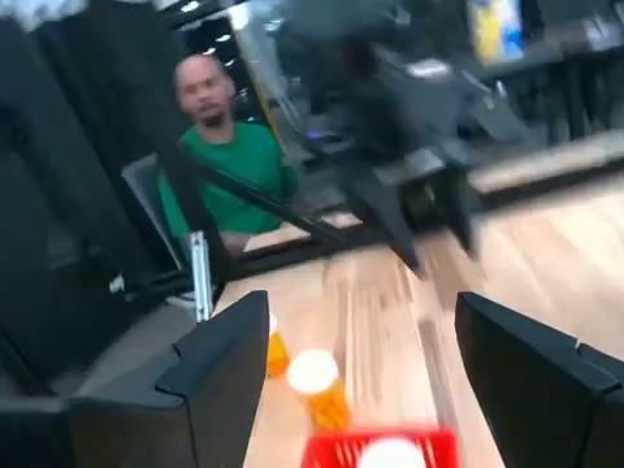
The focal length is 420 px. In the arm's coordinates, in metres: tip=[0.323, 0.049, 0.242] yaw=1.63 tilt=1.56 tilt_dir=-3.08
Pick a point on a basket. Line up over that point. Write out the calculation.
Basket: pixel (334, 449)
Where the gripper would land: below the image
Gap right in the image: about -0.077 m
Gap up in the image: about 0.146 m
Image right, in the arm's axes = (cos(yaw), sin(yaw)) = (cos(1.63), sin(1.63)) = (-0.059, 0.998)
Image up, in the arm's axes = (-sin(yaw), cos(yaw)) = (-0.998, -0.059)
Move = gap right * image right + gap up * image up = -0.077 * (-0.059, 0.998) + 0.146 * (-0.998, -0.059) = (-0.141, -0.085) m
Target = tip + move = (0.323, 0.049) + (-0.141, -0.085) = (0.182, -0.036) m
Distance to move = sqrt((-0.141)^2 + (-0.085)^2) = 0.165 m
Lined up to begin with (within 0.02 m)? 0.165 >= 0.02, so no
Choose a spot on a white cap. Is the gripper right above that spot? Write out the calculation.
White cap: pixel (313, 369)
Where the gripper would land: below the image
Gap right in the image: about -0.088 m
Gap up in the image: about 0.218 m
Image right, in the arm's axes = (cos(yaw), sin(yaw)) = (cos(1.63), sin(1.63)) = (-0.059, 0.998)
Image up, in the arm's axes = (-sin(yaw), cos(yaw)) = (-0.998, -0.059)
Move = gap right * image right + gap up * image up = -0.088 * (-0.059, 0.998) + 0.218 * (-0.998, -0.059) = (-0.212, -0.101) m
Target = tip + move = (0.323, 0.049) + (-0.212, -0.101) = (0.111, -0.052) m
Distance to move = sqrt((-0.212)^2 + (-0.101)^2) = 0.235 m
Lined up (within 0.02 m)? 0.235 >= 0.02, so no
